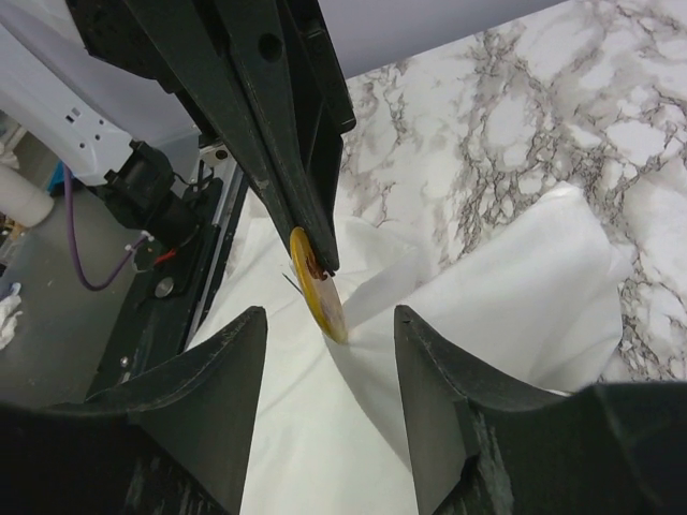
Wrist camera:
[request] The spot at x=261, y=264 is how far from the camera (cm)? Tell me briefly.
[reply] Close to 49.5 cm.
[request] Does the spot at x=485, y=131 lie farther from the camera than the spot at x=294, y=38?
[reply] yep
[request] Estimate the distance that separates the spot at x=261, y=264 and the spot at x=383, y=457. Use cm. Answer in a sentence.
[reply] That's roughly 26.0 cm.
[request] How far away does the spot at x=383, y=457 sit from the point where this was shot (cm)? Tell me briefly.
[reply] About 32.2 cm.
[request] What's the depth to the spot at x=539, y=178 (cm)? Answer in a sentence.
[reply] It's 40.3 cm away.
